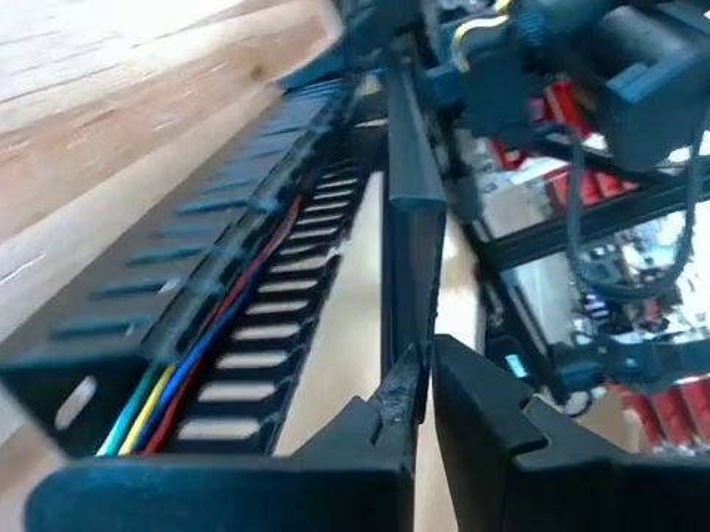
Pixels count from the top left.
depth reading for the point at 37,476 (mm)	144
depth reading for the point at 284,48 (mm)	365
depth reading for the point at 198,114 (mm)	258
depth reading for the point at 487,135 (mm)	244
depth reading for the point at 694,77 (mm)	213
